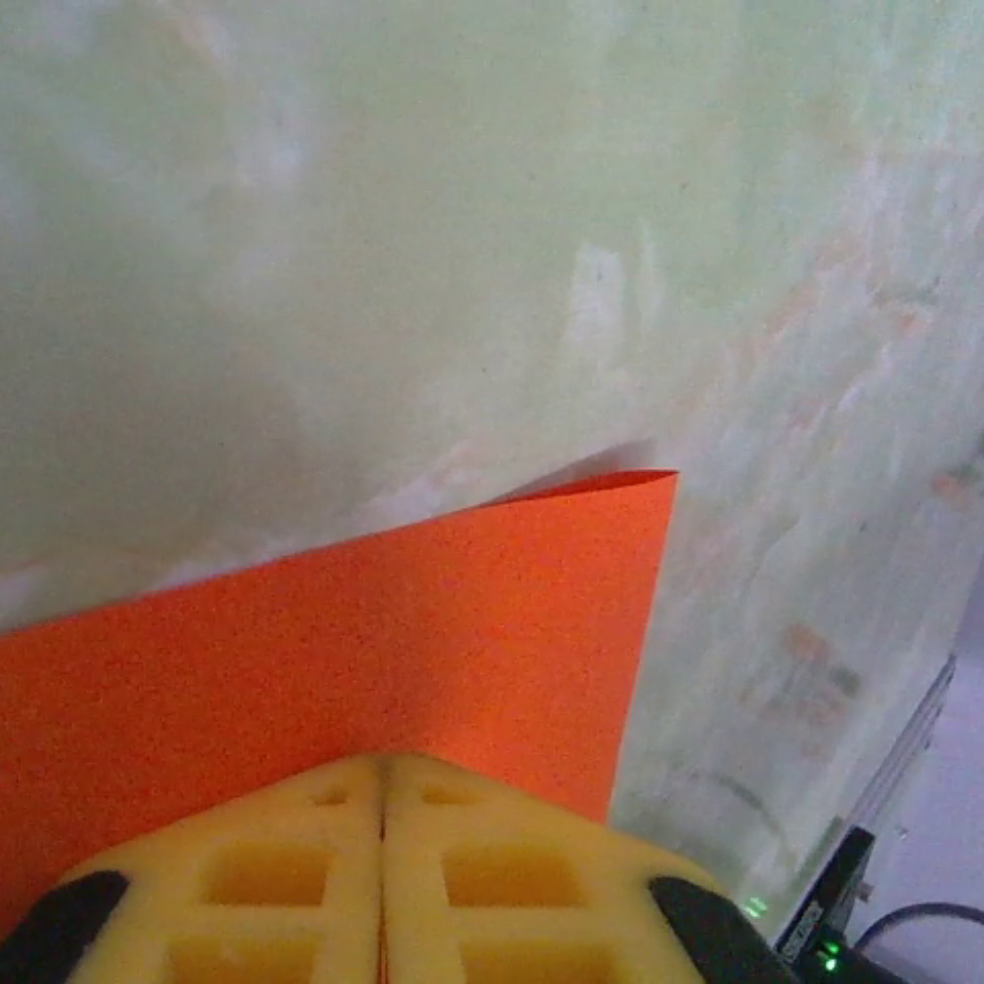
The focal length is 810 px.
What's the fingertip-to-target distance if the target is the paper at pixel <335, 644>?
About 2.1 centimetres
